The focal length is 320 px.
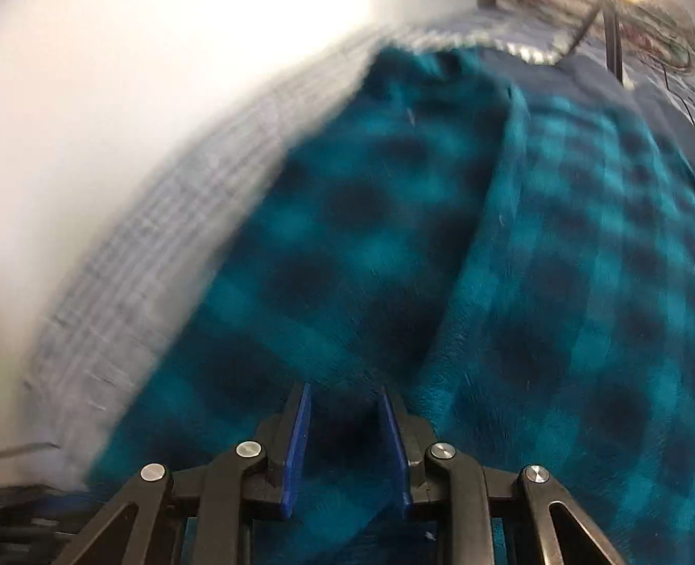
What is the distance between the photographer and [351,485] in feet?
0.35

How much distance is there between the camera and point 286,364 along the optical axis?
139mm

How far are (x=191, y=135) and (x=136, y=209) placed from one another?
0.364 ft

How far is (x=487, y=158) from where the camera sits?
183mm

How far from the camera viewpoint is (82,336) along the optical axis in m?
0.18

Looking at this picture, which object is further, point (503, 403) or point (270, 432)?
point (503, 403)

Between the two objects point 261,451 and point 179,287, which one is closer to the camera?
point 261,451

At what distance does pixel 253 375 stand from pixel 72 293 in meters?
0.22

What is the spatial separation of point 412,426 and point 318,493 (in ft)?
0.18

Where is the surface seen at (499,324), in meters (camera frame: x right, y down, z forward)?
(0.069, 0.018, 0.133)

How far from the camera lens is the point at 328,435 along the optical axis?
0.389 ft

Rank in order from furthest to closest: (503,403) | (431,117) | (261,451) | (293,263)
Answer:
(431,117) > (293,263) > (503,403) > (261,451)

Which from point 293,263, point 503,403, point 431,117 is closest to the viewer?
point 503,403

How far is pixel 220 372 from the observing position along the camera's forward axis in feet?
0.47

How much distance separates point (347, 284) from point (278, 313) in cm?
3.7

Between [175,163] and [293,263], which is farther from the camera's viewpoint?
[175,163]

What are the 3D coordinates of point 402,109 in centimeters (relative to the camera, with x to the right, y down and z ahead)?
(4.7, -14.5, 23.8)

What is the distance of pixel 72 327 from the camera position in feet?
0.62

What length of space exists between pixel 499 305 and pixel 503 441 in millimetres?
62

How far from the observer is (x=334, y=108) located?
0.26m

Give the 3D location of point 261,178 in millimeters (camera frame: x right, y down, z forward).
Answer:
(-63, -78, 223)

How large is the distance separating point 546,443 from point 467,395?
42mm

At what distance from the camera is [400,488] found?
6.5 centimetres
